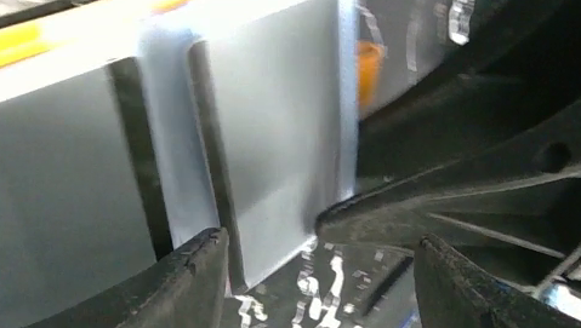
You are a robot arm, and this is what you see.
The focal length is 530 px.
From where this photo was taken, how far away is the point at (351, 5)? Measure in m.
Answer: about 0.154 m
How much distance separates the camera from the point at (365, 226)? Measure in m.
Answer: about 0.169 m
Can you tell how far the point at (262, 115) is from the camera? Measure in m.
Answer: about 0.146 m
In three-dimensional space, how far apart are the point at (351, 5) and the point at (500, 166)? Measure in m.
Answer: about 0.063 m
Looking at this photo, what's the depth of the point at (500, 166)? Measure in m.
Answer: about 0.141 m
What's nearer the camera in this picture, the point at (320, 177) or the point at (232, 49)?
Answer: the point at (232, 49)
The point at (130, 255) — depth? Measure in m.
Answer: about 0.138 m
